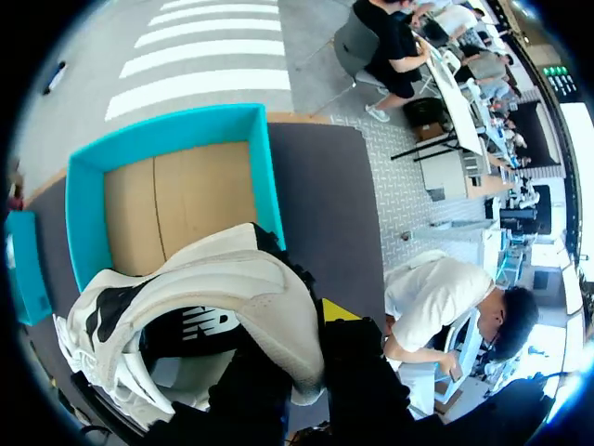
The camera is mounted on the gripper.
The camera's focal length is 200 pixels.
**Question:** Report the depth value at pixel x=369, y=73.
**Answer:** 36.3 inches

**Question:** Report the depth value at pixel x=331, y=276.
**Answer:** 18.3 inches

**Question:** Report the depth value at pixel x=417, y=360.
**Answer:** 19.4 inches

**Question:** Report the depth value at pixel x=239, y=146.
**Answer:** 14.2 inches

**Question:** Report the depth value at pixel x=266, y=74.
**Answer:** 43.8 inches

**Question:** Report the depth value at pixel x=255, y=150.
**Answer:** 12.3 inches

